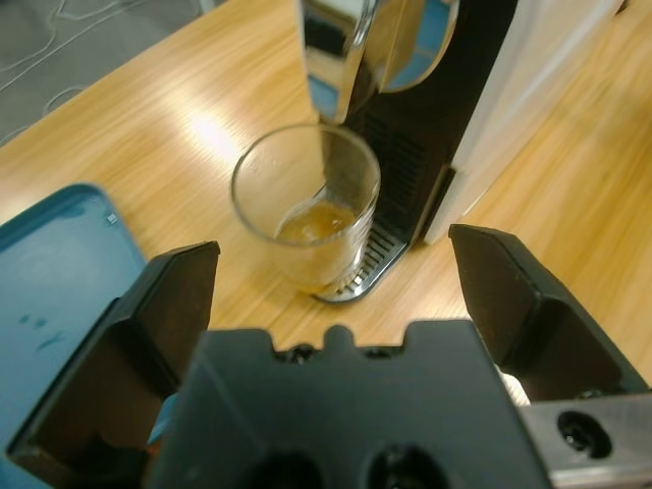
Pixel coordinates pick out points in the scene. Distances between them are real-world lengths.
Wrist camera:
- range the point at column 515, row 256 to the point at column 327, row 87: 8.7 centimetres
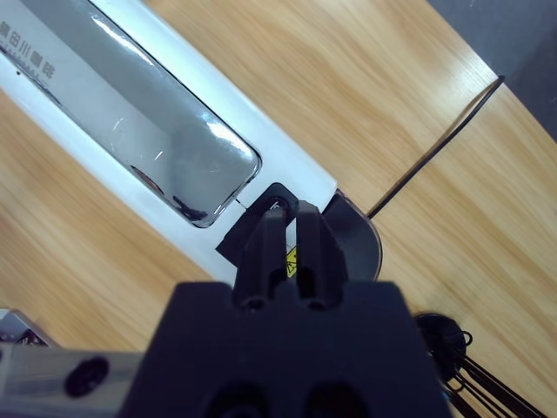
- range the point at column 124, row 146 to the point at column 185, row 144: 3.1 centimetres
